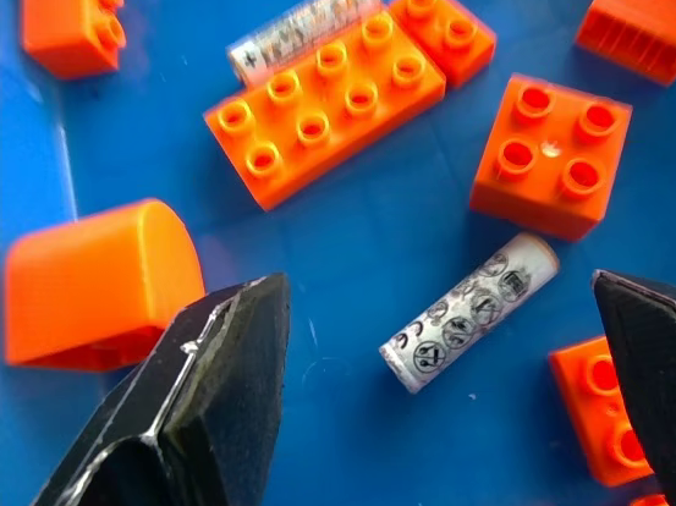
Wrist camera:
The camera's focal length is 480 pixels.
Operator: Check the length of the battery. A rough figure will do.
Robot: 5cm.
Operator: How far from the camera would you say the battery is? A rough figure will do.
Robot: 12cm.
